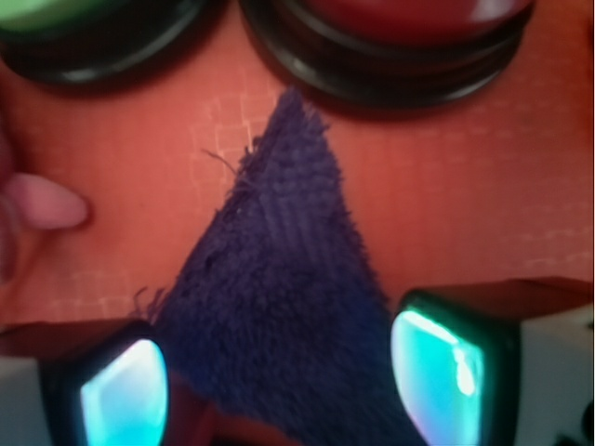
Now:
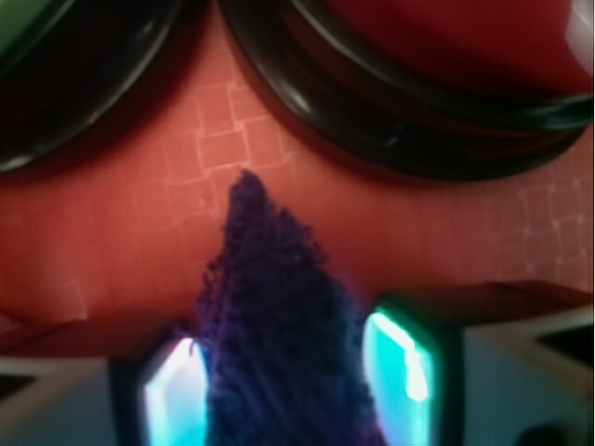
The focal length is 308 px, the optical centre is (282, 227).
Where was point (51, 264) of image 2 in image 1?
[100, 153]
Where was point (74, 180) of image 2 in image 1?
[125, 98]
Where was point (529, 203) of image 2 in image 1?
[444, 141]
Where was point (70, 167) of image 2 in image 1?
[123, 89]
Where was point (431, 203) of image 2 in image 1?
[369, 134]
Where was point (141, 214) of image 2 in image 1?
[168, 123]
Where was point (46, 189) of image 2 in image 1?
[104, 102]
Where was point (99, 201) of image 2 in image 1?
[140, 112]
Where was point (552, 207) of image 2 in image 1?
[464, 146]
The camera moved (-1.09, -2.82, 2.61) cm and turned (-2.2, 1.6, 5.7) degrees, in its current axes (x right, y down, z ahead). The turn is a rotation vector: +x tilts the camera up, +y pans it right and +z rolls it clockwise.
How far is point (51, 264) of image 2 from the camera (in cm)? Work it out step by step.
Same point in image 1: (100, 153)
Lens distortion: too large to triangulate
Depth by eye ≈ 6.3 cm
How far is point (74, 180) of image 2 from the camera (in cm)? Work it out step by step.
Same point in image 1: (125, 98)
Lens distortion: too large to triangulate
Depth by eye ≈ 6.2 cm
